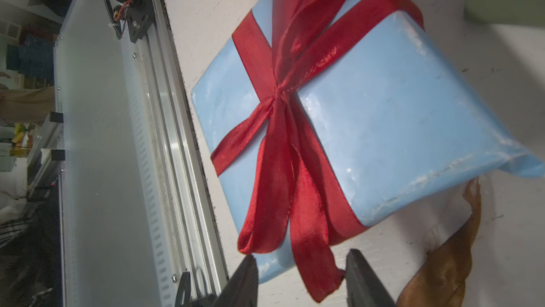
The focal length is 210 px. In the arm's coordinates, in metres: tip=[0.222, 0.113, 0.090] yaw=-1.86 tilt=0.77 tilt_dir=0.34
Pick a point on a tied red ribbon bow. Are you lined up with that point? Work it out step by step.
Tied red ribbon bow: at (281, 90)
Spot straight below the gripper: (284, 261)
Error right in the image ≈ -0.005 m
Error up in the image ≈ 0.078 m
Image right, in the arm's axes = (cos(yaw), sin(yaw)) = (cos(-1.86), sin(-1.86)) = (-0.285, -0.958)
Image up, in the arm's axes = (-sin(yaw), cos(yaw)) = (0.958, -0.285)
Move = error right · image right + error up · image up = -0.005 · (-0.285, -0.958) + 0.078 · (0.958, -0.285) = (0.076, -0.017) m
Goal = tip + move = (0.222, 0.113) + (0.076, -0.017) = (0.298, 0.096) m
Distance to move = √(0.076² + (-0.017)²) = 0.078 m
Lined up (within 0.02 m)? 0.078 ≥ 0.02, so no
